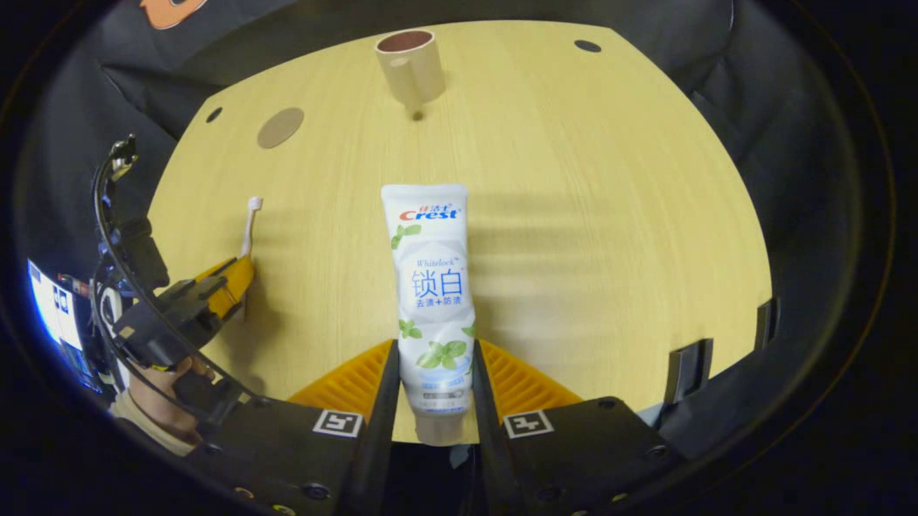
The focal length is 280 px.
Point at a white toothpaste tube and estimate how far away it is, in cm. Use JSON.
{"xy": [430, 287], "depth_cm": 11.9}
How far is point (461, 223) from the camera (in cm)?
12.9
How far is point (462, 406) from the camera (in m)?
0.11
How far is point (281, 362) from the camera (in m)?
0.22
